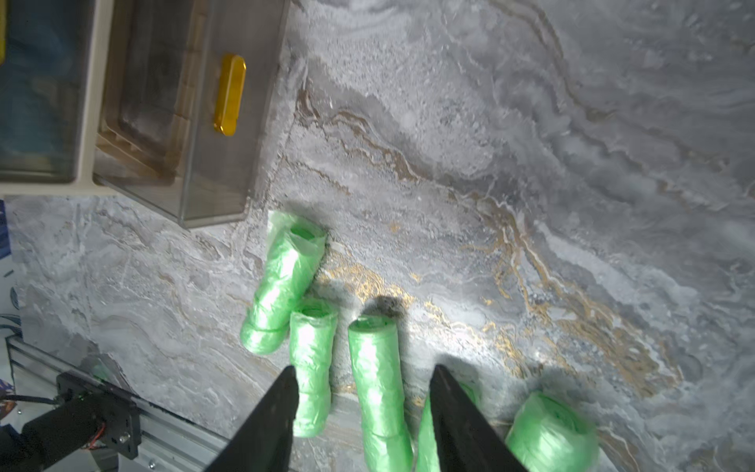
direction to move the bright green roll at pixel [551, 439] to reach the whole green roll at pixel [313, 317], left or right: left
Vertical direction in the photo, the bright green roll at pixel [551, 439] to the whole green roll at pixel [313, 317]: up.
